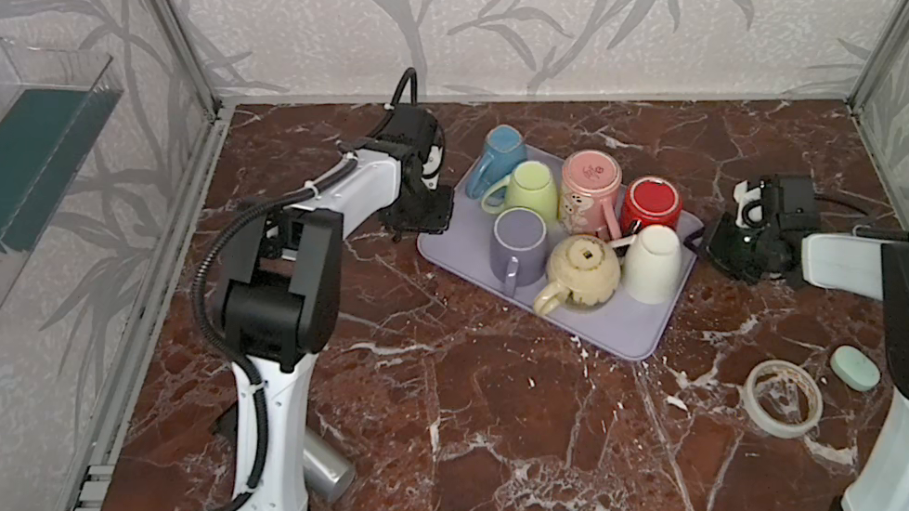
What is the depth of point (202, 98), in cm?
123.1
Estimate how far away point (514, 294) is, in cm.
96.4
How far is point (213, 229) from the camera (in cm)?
107.5
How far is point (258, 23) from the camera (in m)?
1.151
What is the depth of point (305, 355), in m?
0.604
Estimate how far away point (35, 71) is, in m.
0.802
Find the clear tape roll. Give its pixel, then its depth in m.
(782, 399), 0.896 m
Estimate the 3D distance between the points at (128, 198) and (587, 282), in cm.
70.4
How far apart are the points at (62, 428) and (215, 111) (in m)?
0.576
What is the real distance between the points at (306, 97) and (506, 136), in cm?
44.7
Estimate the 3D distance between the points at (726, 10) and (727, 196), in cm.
31.3
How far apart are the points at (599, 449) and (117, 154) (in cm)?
79.8
